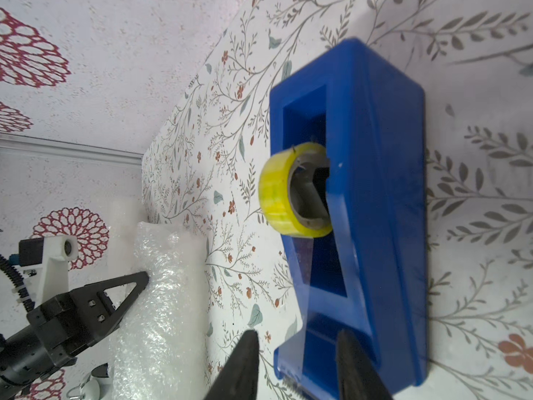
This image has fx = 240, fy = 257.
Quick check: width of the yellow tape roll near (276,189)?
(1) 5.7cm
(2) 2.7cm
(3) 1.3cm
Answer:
2
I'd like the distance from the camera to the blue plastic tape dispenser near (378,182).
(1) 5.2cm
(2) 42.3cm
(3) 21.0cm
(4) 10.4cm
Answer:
4
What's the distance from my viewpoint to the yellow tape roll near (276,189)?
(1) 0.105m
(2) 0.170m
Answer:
1
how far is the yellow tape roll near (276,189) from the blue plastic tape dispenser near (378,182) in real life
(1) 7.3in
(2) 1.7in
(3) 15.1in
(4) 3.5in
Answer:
2
